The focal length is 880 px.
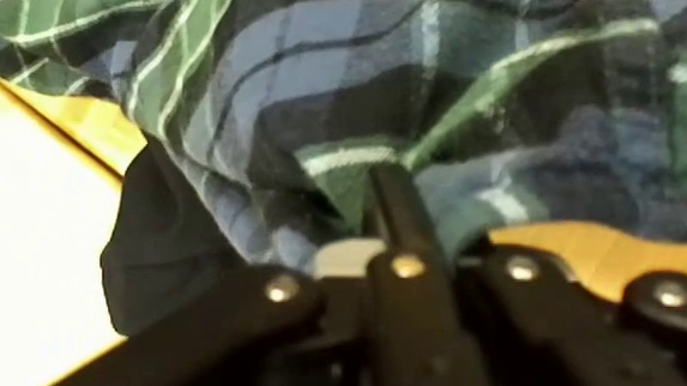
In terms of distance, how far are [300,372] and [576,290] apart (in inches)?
1.60

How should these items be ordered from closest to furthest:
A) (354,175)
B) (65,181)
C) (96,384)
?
(96,384), (354,175), (65,181)

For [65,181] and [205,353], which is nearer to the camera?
[205,353]

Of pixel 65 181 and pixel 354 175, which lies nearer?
pixel 354 175

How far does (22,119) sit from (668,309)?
581 mm

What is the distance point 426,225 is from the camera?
0.475 feet

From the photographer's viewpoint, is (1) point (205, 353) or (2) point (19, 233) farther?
(2) point (19, 233)

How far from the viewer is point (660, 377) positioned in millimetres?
101

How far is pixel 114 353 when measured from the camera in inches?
4.11

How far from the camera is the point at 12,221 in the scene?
60.1cm

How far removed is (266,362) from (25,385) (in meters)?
0.484

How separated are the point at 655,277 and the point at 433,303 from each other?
33mm

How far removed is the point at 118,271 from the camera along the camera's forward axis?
1.522ft

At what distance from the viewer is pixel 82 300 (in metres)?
0.546

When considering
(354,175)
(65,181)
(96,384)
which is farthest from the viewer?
(65,181)

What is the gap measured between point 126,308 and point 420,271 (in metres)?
0.364

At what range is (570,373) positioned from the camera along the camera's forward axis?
0.102 metres

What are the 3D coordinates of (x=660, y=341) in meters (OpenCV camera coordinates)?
(0.041, 0.019, 0.121)

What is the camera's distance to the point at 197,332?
0.109m

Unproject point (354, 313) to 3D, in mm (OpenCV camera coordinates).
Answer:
(1, 17, 126)

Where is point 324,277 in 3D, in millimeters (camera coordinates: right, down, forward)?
(-3, 13, 134)

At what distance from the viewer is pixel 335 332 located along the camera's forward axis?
123mm

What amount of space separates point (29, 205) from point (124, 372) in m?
0.533
